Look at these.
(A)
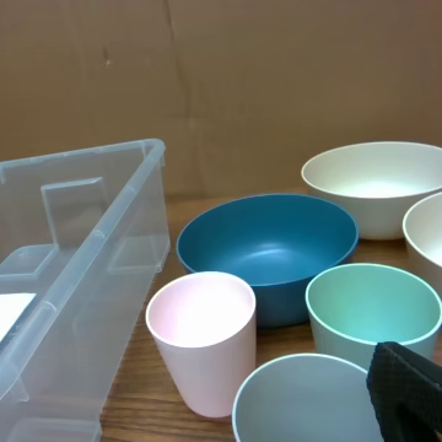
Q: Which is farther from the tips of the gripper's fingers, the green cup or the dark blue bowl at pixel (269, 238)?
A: dark blue bowl
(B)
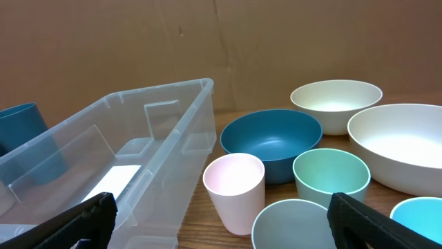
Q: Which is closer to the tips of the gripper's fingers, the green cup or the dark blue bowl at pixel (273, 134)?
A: green cup
